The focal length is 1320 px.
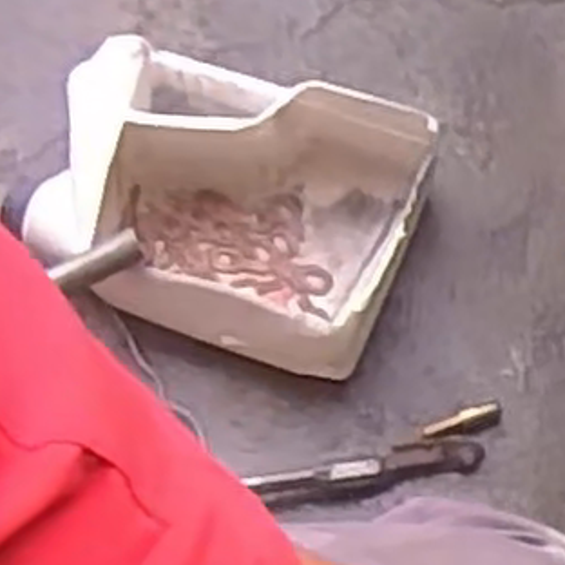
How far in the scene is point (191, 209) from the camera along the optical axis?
1059mm

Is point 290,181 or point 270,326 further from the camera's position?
point 290,181

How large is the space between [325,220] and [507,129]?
6.85 inches

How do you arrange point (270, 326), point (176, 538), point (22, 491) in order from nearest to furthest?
point (22, 491)
point (176, 538)
point (270, 326)

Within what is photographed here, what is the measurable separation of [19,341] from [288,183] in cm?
77.1

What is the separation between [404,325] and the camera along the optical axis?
1.028 metres

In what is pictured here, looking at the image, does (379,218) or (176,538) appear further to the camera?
(379,218)

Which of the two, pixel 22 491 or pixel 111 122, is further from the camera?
pixel 111 122

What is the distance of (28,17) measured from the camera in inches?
45.40

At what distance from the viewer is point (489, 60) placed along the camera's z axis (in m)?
1.112

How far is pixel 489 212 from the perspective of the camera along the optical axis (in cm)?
106.0

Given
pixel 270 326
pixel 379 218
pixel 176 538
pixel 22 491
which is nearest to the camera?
pixel 22 491

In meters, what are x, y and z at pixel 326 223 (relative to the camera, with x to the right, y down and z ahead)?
(0.036, -0.047, 1.051)

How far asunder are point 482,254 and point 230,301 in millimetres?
230

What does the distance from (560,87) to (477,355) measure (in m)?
0.251

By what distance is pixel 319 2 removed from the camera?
3.719ft

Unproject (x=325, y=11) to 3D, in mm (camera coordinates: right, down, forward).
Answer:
(37, -232, 1133)

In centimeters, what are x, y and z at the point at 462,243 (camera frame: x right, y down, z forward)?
(14.4, -3.1, 105.3)

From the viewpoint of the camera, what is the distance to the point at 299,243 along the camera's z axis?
1041 millimetres

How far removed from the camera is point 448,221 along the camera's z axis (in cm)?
106.1

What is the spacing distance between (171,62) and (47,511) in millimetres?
783

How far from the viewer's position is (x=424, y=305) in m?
1.033

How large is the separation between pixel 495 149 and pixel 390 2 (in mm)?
164
